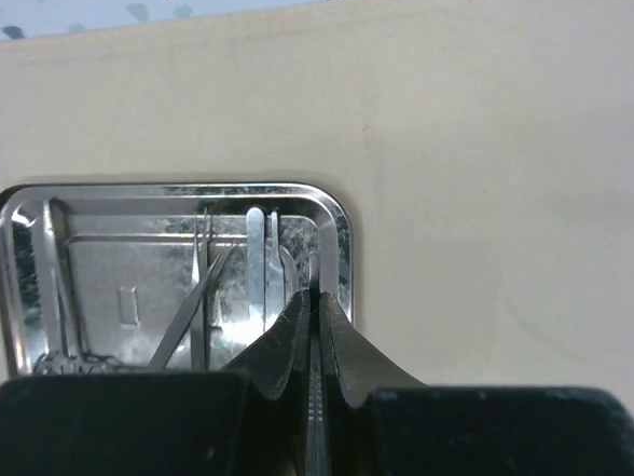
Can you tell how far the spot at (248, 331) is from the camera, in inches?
10.8 in
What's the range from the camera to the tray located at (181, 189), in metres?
0.267 m
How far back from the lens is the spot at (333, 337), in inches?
3.9 in
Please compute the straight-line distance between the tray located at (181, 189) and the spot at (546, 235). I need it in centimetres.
21.9 cm
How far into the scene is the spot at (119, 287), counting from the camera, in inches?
11.3 in
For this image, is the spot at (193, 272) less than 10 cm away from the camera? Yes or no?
no
